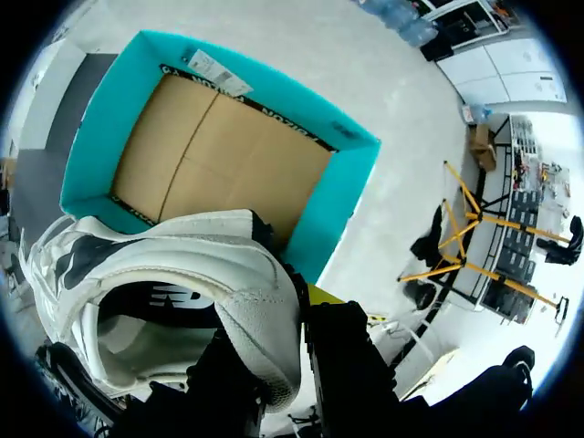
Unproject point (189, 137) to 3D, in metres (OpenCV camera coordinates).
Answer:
(-0.187, -0.140, 0.295)

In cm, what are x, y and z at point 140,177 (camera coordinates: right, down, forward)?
(-29.0, -7.1, 27.9)

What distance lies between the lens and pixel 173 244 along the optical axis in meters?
0.078

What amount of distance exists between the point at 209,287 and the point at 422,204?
1855 mm

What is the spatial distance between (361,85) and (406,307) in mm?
2188

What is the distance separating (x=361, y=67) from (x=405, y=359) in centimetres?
341.3

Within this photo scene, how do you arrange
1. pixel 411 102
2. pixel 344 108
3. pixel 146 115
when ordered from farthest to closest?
pixel 411 102 > pixel 344 108 > pixel 146 115

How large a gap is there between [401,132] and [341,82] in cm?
62.7

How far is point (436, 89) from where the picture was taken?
4.405 ft

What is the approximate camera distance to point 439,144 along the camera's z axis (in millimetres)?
1435

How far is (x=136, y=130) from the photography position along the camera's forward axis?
25.7cm

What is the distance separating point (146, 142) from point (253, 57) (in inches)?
43.28

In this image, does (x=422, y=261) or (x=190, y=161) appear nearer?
(x=190, y=161)

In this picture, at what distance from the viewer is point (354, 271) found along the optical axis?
1389 millimetres

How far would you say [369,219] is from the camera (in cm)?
133.9

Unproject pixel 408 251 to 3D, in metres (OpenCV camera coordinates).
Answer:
(1.059, 0.337, 1.518)

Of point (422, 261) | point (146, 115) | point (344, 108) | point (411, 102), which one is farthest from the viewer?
point (422, 261)

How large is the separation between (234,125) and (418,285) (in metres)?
1.999

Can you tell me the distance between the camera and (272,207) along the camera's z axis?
0.356m

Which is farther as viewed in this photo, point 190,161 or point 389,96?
point 389,96

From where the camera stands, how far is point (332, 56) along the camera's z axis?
3.423ft

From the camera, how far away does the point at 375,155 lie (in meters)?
0.227

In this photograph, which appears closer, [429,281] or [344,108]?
[344,108]
